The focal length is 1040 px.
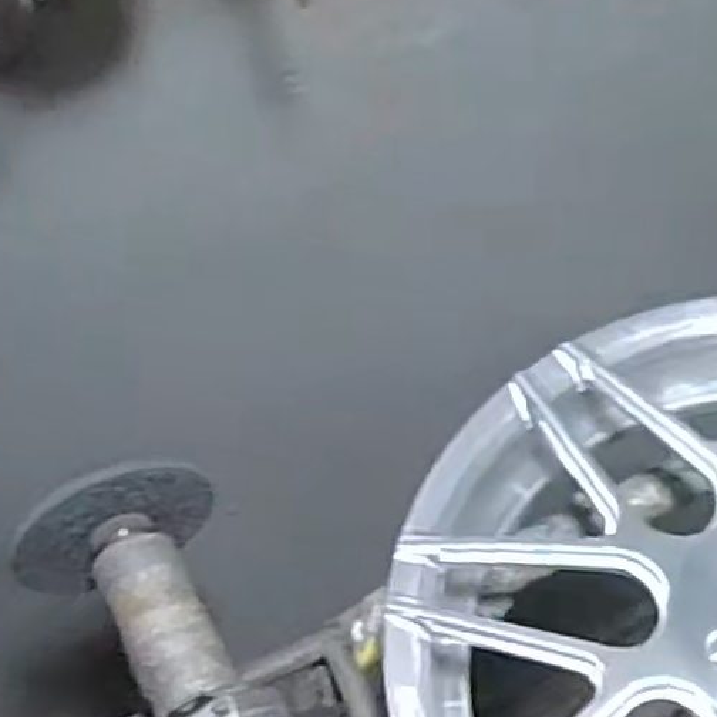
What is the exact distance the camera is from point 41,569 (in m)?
0.712

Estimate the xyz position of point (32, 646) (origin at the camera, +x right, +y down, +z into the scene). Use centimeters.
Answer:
(-31.1, 28.0, 101.8)

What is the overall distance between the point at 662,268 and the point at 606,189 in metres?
0.111

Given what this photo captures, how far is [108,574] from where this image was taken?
0.699 m

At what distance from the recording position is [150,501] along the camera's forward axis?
726 millimetres

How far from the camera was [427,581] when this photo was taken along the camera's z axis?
2.104 feet

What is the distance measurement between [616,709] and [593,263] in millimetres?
467

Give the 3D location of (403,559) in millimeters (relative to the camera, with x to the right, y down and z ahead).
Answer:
(28, 126, 636)

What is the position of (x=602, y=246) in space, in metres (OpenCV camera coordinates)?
(0.219, -0.098, 0.921)

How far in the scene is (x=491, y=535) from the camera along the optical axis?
0.718m

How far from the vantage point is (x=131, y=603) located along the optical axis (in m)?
0.674

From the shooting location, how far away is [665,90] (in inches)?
32.54

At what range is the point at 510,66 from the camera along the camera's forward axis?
75.7 cm

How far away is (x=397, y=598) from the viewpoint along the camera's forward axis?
632mm
